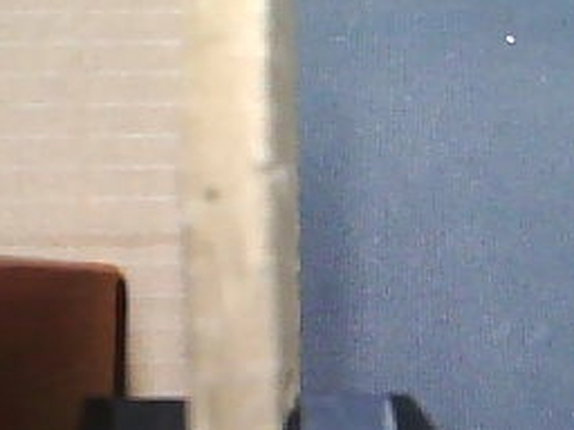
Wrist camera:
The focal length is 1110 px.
### what depth is the spot at column 243, row 312 at
Give it in m. Roughly is fine.
0.08 metres.

### Range to the spot at column 191, row 202 (m)? Roughly is fine.
0.08 metres.

### I want to know how far the spot at column 32, row 164 is from the camera. Give it in m. Roughly is fine.
0.27 metres.

### Distance of the spot at column 32, row 164 relative to the spot at column 566, row 97 (m)? Roughly is fine.
0.43 metres.

### distance camera the spot at column 59, row 415
Give it in m. Roughly is fine.
0.16 metres.

### Relative to the camera, is the spot at column 566, row 97 nearer than the spot at column 128, row 110? True or false?
False.

### Find the real distance, not the image one, between the spot at column 243, row 312 and the spot at column 59, row 415. Give it in m. Roughly is fine.
0.09 metres.

